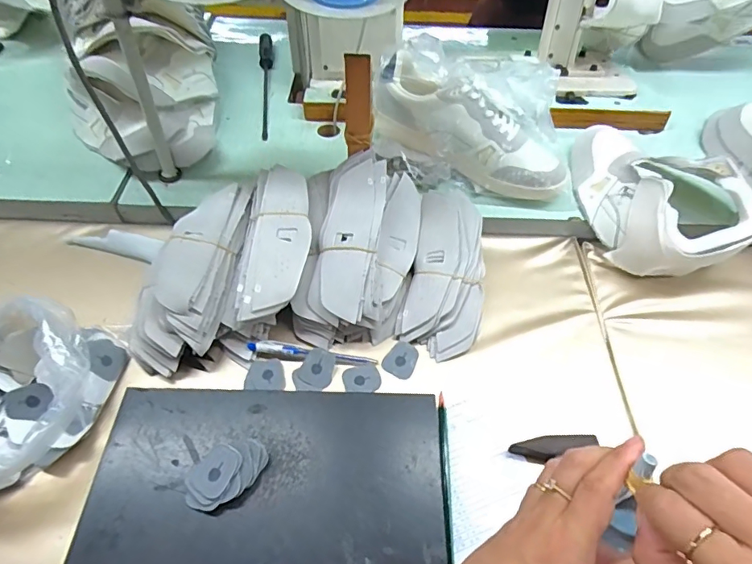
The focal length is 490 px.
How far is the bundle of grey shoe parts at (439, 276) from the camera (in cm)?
57.3
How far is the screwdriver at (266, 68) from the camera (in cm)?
79.2
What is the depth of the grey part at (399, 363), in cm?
52.3
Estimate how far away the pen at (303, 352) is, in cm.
51.7
